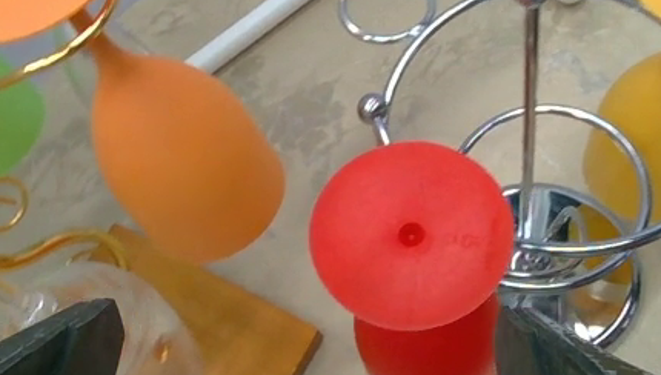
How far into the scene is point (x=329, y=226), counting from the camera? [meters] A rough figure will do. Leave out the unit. 0.25
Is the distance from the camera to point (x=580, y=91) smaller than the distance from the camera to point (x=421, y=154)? no
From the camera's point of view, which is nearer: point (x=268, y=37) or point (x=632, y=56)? point (x=632, y=56)
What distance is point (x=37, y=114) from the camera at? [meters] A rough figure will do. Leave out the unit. 0.44
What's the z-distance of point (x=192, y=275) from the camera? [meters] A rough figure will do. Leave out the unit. 0.53
